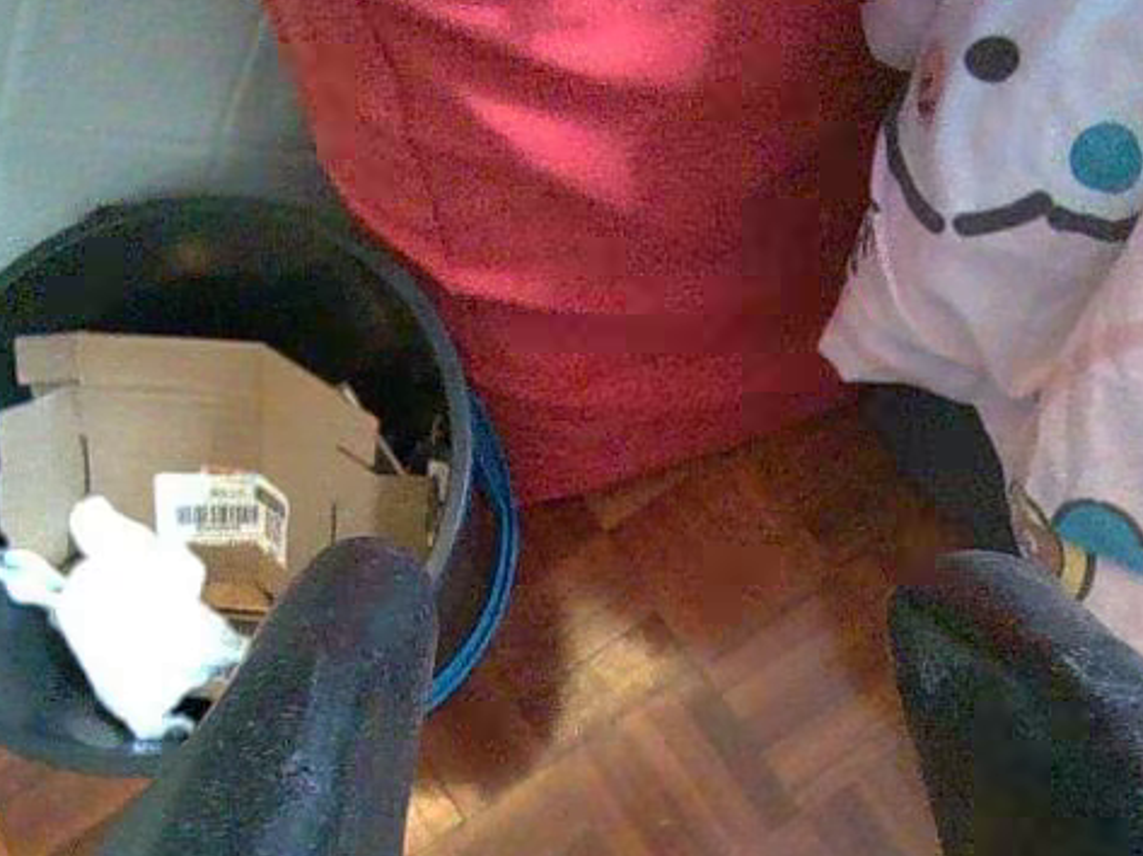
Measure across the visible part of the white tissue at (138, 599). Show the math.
Actual size ≈ 8.1 cm
Endpoints: (76, 654), (191, 554)
Size in pixels = sqrt((191 - 76)^2 + (654 - 554)^2) = 152 px
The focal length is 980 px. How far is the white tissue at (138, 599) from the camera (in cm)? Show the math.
Depth = focal length * actual size / size in pixels = 980 * 8.1 / 152 = 52.2 cm
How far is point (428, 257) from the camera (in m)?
0.486
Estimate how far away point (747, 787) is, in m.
0.688
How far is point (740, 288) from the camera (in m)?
0.568
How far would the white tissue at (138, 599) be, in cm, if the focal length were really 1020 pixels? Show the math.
Depth = focal length * actual size / size in pixels = 1020 * 8.1 / 152 = 54.4 cm
